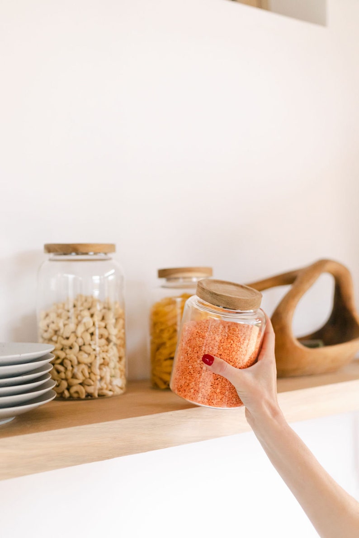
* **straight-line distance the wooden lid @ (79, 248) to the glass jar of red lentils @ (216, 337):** 237 millimetres
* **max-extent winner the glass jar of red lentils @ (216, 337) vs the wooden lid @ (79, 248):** the glass jar of red lentils
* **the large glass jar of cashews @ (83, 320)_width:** 125 millimetres
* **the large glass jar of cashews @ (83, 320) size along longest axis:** 225 millimetres
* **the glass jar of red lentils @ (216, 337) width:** 106 millimetres
